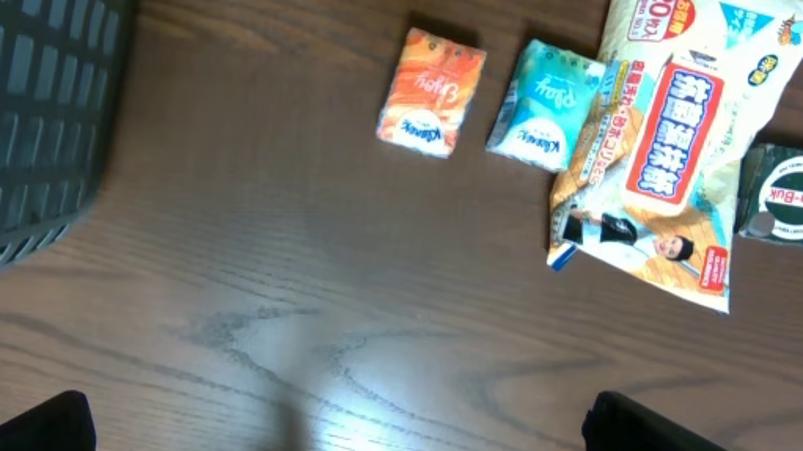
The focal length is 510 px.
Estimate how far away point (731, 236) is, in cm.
33.4
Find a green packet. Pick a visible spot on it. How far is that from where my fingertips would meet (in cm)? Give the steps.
Where the fingertips would meet: pixel (329, 423), depth ≈ 9.5 cm
Green packet: pixel (786, 186), depth ≈ 33.6 cm
Forward = object depth − fingertip depth = 33.6 − 9.5 = 24.1 cm
Right of the fingertips ≈ 30.2 cm
Down from the fingertips ≈ -7.2 cm
Distance = √(forward² + right² + down²) = √(24.1² + 30.2² + (-7.2)²) = 39.3 cm
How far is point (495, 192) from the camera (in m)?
0.37
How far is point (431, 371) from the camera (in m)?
0.39
